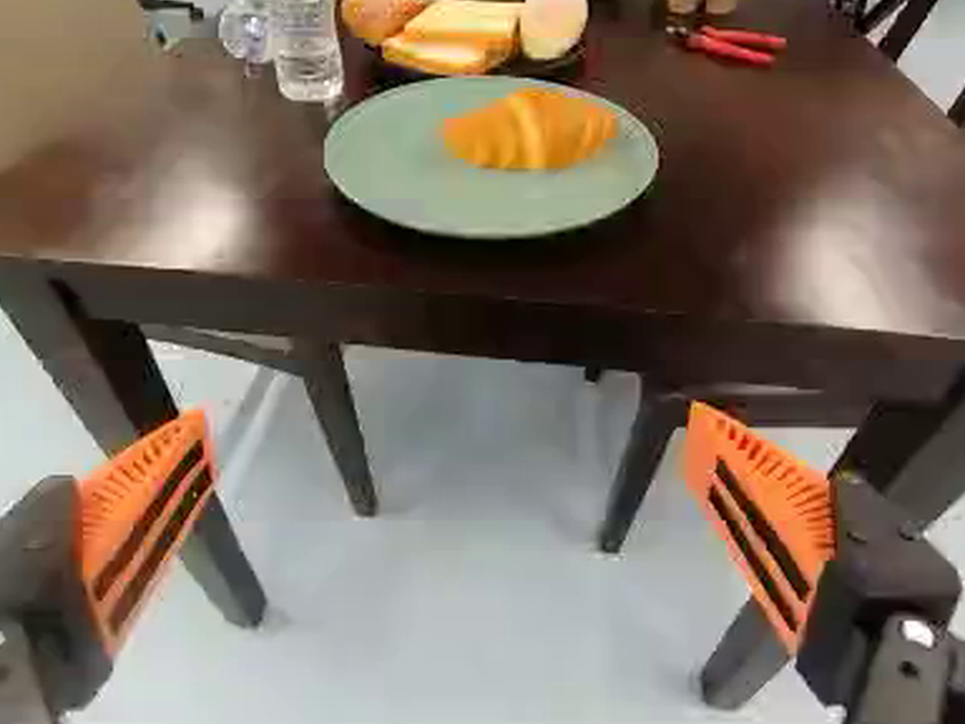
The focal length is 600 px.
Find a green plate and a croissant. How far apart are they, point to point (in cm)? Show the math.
Green plate: at (400, 172), depth: about 44.9 cm
Croissant: at (528, 131), depth: about 44.2 cm
Offset across the image: about 9.8 cm
Depth offset = 44.9 - 44.2 = 0.7 cm
Distance = sqrt(offset across the image^2 + depth offset^2) = sqrt(9.8^2 + 0.7^2) = 9.8 cm
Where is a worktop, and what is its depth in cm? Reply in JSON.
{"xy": [828, 177], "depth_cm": 45.2}
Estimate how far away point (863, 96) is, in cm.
55.4
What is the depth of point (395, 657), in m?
0.840
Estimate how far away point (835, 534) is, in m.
0.119
